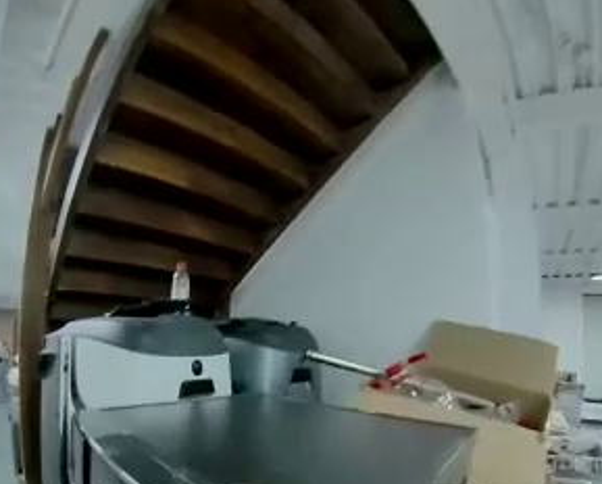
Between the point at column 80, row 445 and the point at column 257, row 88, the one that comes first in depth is the point at column 80, row 445.
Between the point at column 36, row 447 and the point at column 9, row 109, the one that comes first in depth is the point at column 36, row 447.
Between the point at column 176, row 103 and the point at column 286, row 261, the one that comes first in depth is the point at column 176, row 103.
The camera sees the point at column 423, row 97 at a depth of 1.77 m.
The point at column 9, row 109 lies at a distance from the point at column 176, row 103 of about 1.42 m.
